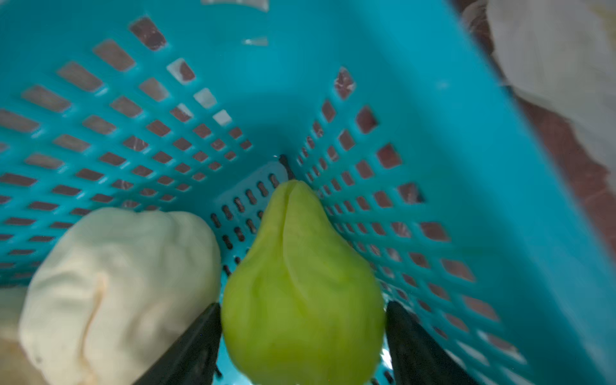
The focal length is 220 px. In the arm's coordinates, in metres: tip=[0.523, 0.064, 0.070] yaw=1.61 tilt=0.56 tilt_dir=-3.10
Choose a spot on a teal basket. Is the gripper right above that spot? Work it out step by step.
Teal basket: pixel (159, 99)
Where the gripper would land: (304, 313)
Gap right in the picture ≈ -0.055 m
Gap up in the picture ≈ 0.081 m
Picture right, in the arm's axes = (cos(yaw), sin(yaw)) = (cos(1.61), sin(1.61)) = (-0.039, 0.999)
Picture up, in the arm's axes = (-sin(yaw), cos(yaw)) = (-0.999, -0.039)
Move = gap right × picture right + gap up × picture up = -0.055 × (-0.039, 0.999) + 0.081 × (-0.999, -0.039) = (-0.079, -0.058) m
Goal = tip + move = (0.523, 0.064) + (-0.079, -0.058) = (0.444, 0.006) m
Distance to move = √((-0.079)² + (-0.058)²) = 0.098 m
Lined up (within 0.02 m)? 0.098 ≥ 0.02, so no
